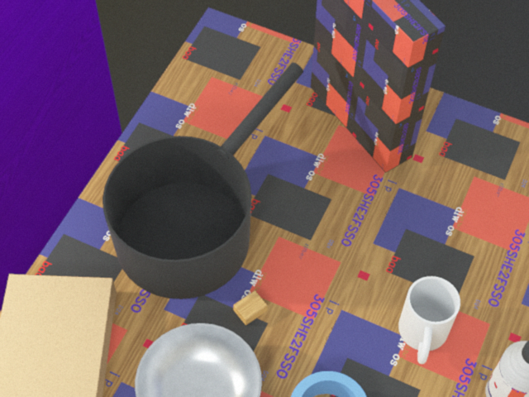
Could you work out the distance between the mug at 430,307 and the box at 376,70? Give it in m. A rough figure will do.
About 0.3 m.
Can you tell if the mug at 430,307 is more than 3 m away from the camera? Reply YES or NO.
NO.
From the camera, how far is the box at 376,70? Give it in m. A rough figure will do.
About 1.3 m.
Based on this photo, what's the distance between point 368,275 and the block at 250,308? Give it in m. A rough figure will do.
About 0.2 m.
